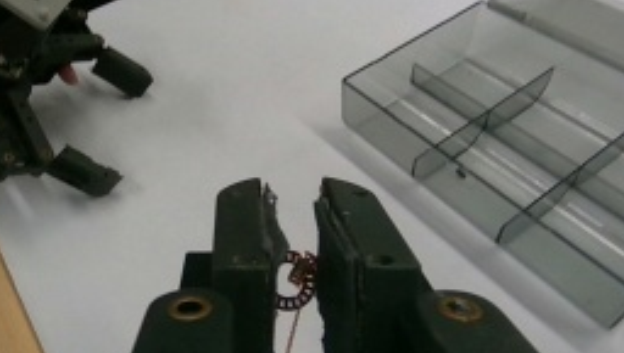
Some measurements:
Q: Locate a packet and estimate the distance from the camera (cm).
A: I can't spot any packet.
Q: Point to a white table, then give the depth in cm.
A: [244, 37], 43.3 centimeters
